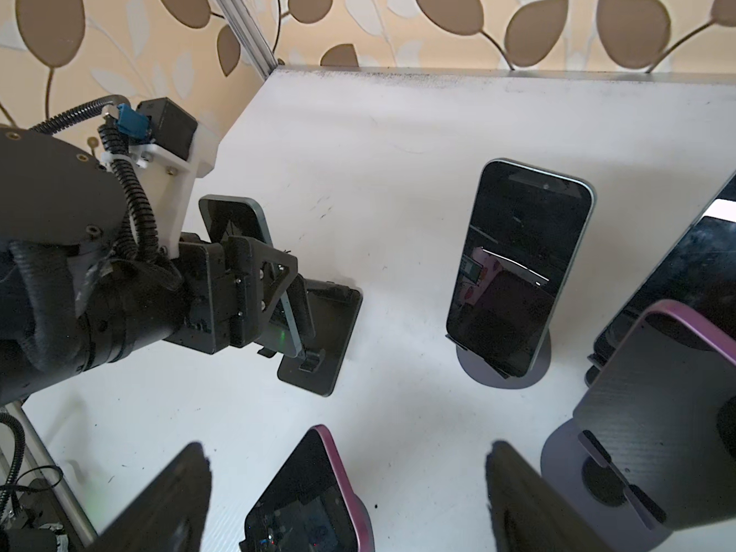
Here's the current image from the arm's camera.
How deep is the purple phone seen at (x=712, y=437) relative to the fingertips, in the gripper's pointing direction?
Approximately 4.6 cm.
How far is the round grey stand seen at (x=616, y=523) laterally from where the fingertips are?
19.2 cm to the right.
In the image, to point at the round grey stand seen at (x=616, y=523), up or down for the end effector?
Down.
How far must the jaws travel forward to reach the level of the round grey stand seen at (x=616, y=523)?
Approximately 9.4 cm.
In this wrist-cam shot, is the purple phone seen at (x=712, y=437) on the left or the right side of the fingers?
Right.
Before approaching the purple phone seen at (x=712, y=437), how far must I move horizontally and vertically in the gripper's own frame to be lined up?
15.5 cm to the right / 4.8 cm down.
